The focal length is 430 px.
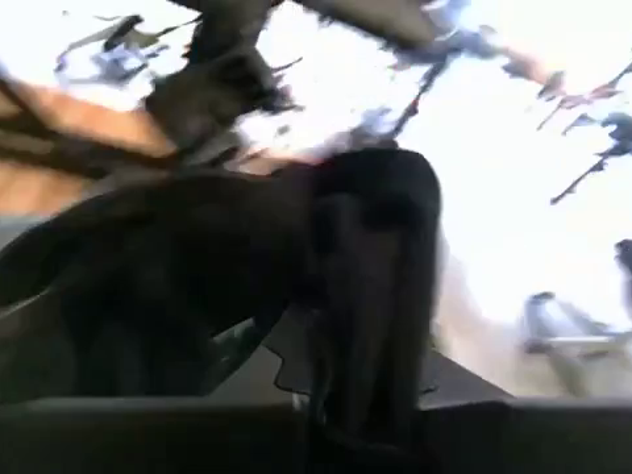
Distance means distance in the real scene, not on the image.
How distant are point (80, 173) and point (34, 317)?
0.489 meters

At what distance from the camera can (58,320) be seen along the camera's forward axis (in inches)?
5.71

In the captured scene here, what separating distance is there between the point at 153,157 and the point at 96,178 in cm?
8.9

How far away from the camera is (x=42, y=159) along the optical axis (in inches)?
21.56

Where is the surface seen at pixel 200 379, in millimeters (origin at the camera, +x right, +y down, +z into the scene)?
(-41, 50, 147)

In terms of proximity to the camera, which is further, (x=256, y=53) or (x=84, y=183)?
(x=84, y=183)

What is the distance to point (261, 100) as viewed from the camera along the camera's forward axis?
40.4cm

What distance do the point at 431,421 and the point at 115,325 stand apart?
0.130 metres

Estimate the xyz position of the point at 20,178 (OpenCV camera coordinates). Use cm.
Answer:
(-37.8, -7.5, 52.1)

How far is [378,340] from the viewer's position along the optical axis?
0.256 feet

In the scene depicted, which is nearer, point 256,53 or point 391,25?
point 256,53

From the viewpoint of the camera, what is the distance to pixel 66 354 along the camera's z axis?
5.72 inches

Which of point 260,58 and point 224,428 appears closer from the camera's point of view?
point 224,428

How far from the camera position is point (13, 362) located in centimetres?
14.3

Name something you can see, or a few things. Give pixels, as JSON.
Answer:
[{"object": "black garment", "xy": [378, 250]}]

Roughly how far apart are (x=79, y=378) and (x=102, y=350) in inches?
0.46

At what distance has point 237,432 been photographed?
0.034m

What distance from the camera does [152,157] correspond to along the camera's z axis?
627 millimetres
